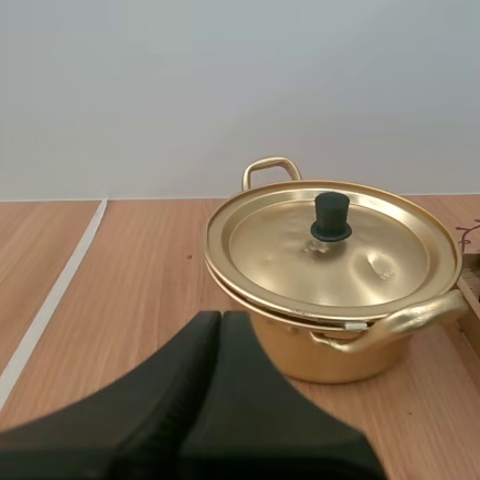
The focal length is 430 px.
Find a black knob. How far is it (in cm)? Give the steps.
Location: (330, 229)
Edge pixels: (330, 192), (330, 241)
Span in pixels = 241 - 192 = 49 px
Real span ≈ 3.2 cm
Distance = focal length * real span / span in pixels = 430 * 3.2 / 49 = 28.1 cm
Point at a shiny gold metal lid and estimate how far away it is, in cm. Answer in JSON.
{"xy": [398, 260], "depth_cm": 26.9}
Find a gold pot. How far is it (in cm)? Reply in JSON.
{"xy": [342, 271], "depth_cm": 25.7}
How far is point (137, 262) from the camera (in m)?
0.386
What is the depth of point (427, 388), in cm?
27.2
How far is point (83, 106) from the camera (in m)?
0.432
